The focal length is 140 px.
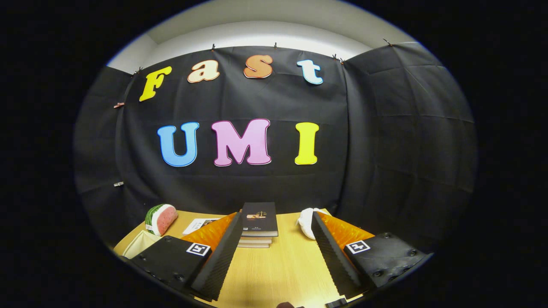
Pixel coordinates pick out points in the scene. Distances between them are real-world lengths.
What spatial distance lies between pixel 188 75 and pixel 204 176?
0.801 metres

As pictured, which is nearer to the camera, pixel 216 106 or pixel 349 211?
pixel 216 106

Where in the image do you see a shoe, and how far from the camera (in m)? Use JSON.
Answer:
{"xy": [307, 223], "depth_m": 0.529}

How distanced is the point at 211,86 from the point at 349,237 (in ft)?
3.200

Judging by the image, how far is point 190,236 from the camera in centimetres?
7.9

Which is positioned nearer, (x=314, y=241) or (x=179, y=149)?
(x=314, y=241)

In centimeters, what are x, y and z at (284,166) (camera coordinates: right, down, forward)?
(4.1, 4.7, 88.1)

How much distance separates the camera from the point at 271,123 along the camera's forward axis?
81.5 cm

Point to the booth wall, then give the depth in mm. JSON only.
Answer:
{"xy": [385, 149], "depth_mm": 695}

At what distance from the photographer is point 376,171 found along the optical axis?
77.0cm

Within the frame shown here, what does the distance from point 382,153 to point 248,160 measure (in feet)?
2.804

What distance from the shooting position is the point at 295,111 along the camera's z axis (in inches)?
32.54

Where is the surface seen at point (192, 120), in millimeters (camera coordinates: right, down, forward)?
(-531, -277, 715)

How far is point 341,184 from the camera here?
100.4 cm

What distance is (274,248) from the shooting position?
464 millimetres

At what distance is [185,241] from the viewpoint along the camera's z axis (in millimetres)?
65

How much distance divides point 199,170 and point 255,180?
0.372 meters

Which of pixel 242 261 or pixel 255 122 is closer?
pixel 242 261

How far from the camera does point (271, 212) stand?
594mm

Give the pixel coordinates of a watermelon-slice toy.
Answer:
[161,219]

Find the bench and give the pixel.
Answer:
(278, 270)
